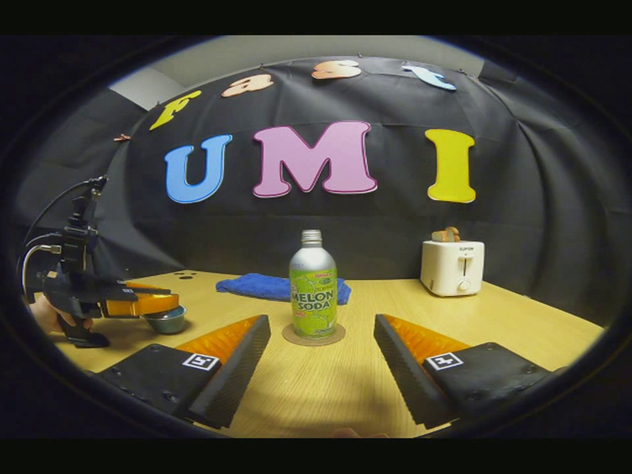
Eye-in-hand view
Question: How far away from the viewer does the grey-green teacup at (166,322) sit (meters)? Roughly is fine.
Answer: 0.24 meters

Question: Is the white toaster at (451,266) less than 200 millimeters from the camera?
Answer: no

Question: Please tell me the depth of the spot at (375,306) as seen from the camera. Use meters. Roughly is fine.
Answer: 0.44 meters

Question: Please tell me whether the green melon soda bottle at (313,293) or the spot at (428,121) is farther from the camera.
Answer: the spot at (428,121)

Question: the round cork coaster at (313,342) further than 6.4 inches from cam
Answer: yes

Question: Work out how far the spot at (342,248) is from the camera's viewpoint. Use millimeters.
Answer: 658 millimeters

